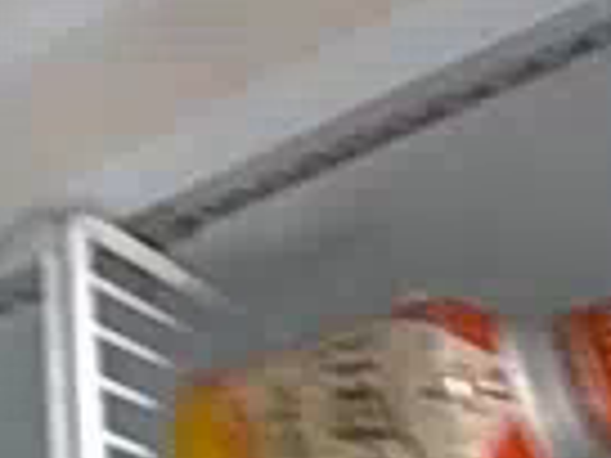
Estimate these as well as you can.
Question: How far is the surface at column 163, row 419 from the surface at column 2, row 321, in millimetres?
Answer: About 94 millimetres

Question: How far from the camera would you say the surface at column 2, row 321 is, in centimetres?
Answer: About 36.6 centimetres

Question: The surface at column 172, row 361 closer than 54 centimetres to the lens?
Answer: Yes

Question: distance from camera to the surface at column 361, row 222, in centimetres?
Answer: About 35.3 centimetres

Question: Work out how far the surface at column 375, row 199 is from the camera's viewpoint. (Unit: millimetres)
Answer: About 341 millimetres

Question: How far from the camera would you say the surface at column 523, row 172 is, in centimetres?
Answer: About 34.5 centimetres

